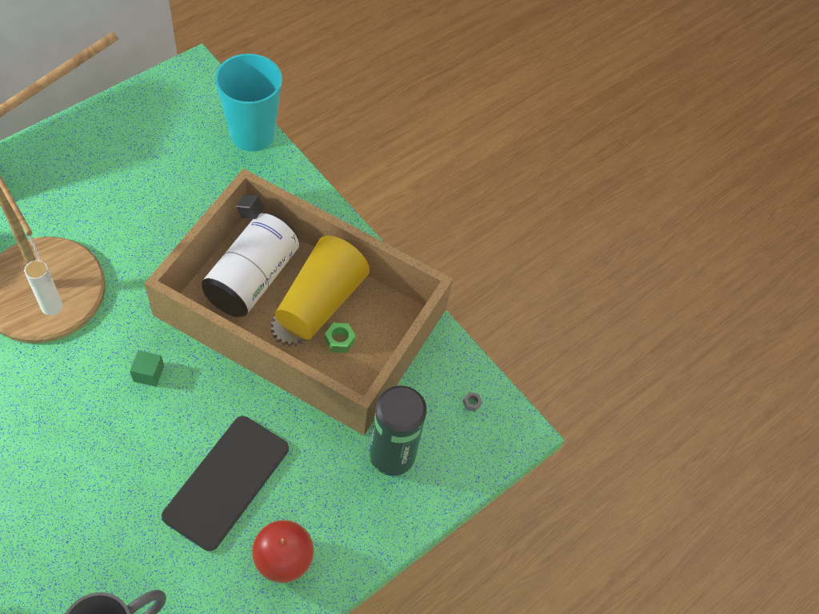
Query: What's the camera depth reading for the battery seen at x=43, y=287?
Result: around 0.97 metres
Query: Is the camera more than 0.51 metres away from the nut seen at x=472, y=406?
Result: yes
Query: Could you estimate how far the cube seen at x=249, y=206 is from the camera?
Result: around 1.23 metres
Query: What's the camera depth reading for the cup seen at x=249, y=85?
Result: around 1.35 metres
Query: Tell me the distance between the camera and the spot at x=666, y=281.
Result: around 2.28 metres
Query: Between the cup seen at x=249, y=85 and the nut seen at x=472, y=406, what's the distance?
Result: around 0.53 metres
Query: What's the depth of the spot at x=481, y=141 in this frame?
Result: around 2.44 metres
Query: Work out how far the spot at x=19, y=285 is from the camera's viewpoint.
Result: around 1.22 metres
